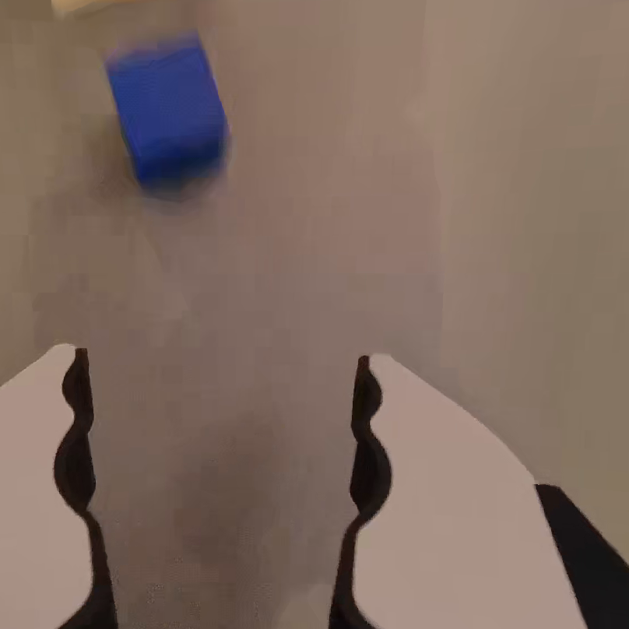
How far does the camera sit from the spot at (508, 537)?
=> 0.084 m
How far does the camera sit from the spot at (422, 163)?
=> 0.199 m
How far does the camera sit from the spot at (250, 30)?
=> 0.193 m
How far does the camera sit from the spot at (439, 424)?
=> 0.106 m
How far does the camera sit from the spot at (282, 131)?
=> 0.191 m
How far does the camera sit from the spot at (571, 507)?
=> 0.091 m
